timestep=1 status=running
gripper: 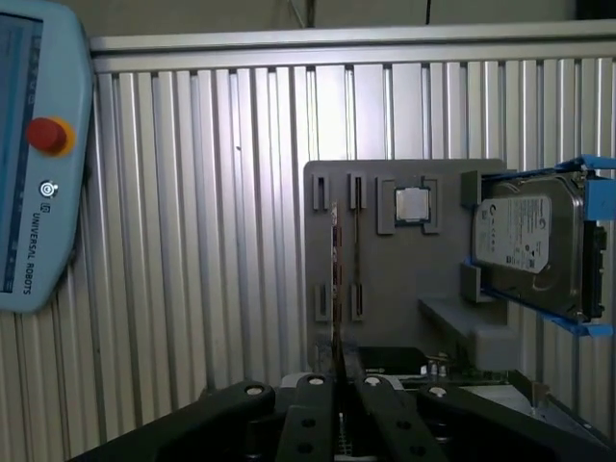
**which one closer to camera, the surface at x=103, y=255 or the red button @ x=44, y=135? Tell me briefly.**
Should be the red button @ x=44, y=135.

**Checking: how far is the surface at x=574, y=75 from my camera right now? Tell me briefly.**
Depth: 38.9 centimeters.

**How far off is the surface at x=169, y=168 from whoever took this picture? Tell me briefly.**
It's about 38.8 centimeters away.

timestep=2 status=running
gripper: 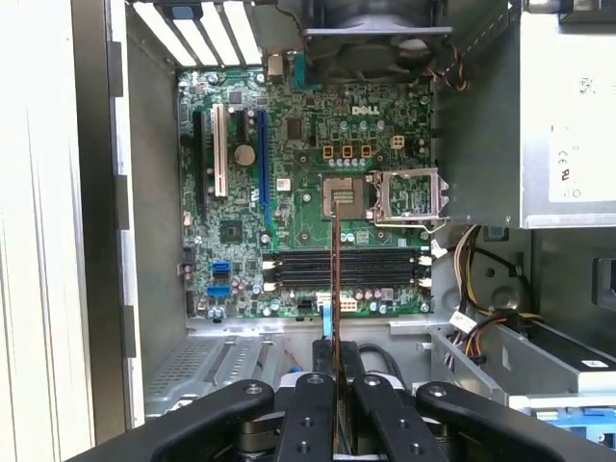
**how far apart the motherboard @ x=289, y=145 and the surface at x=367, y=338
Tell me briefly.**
~21.4 centimeters

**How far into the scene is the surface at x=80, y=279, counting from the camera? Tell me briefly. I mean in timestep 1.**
Roughly 39.4 centimeters from the viewpoint.

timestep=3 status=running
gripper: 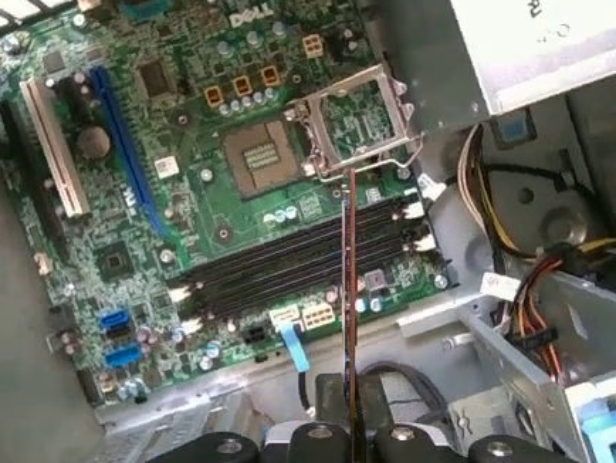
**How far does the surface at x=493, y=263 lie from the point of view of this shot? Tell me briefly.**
The camera is 36.3 centimeters from the surface at x=493, y=263.

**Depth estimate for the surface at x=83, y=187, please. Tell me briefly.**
About 35.4 centimeters from the camera.

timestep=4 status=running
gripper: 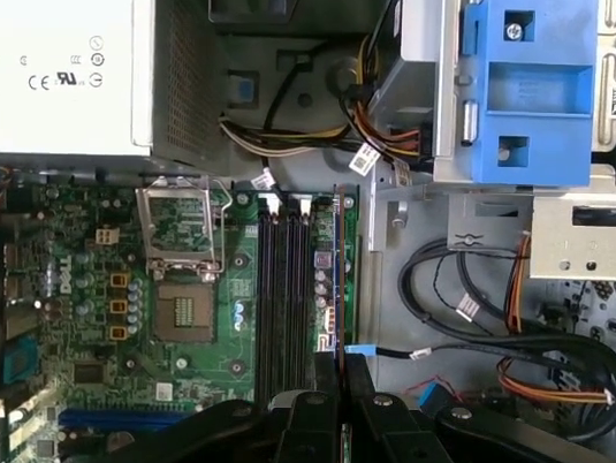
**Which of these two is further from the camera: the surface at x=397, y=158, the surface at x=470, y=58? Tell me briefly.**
The surface at x=397, y=158, by depth.

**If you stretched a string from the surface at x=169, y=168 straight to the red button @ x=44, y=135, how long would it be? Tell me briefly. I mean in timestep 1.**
About 11.0 centimeters, straight-line.

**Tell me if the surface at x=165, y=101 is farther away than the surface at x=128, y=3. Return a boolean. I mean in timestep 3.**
true

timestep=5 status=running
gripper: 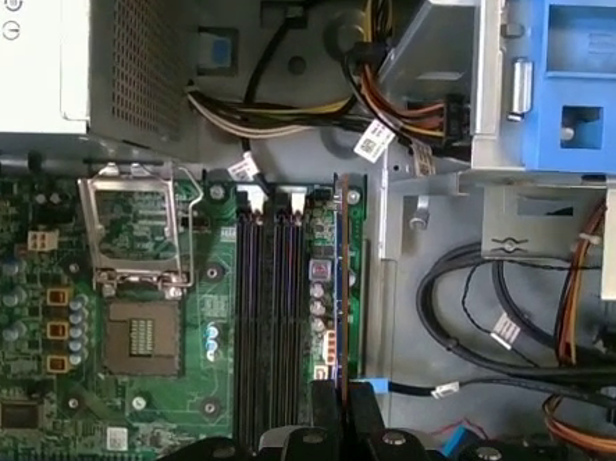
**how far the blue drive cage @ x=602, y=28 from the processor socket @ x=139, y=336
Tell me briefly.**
~25.5 centimeters

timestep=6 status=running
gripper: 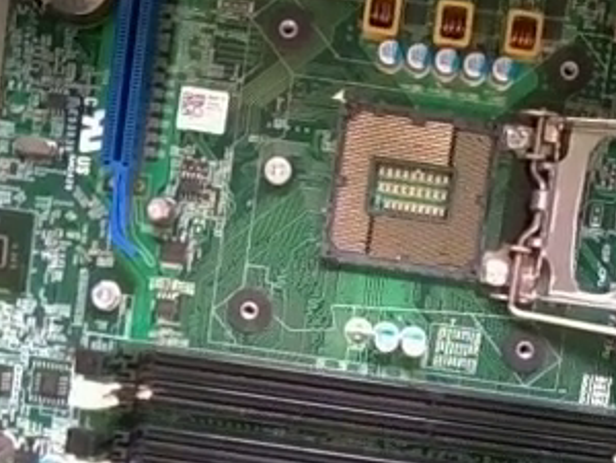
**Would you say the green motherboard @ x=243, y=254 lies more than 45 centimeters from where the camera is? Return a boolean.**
false

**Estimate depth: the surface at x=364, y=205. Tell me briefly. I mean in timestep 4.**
The depth is 32.2 centimeters.

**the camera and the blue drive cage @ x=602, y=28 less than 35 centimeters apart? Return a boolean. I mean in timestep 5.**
true

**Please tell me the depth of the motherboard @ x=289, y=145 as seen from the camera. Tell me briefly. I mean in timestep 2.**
Approximately 37.2 centimeters.

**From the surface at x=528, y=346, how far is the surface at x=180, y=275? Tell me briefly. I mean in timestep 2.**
It's about 31.0 centimeters.

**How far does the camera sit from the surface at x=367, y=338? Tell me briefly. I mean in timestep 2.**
Somewhere near 39.8 centimeters.

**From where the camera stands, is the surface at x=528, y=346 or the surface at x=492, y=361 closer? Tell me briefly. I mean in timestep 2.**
The surface at x=528, y=346 is nearer the lens.

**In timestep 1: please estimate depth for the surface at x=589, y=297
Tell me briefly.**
I'd estimate 24.3 centimeters.

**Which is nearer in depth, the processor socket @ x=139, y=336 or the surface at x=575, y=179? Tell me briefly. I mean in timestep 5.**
The surface at x=575, y=179 is nearer.

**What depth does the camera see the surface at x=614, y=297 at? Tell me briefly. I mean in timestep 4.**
Looks like 27.3 centimeters.

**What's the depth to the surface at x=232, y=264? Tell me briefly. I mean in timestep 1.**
It's about 39.6 centimeters away.

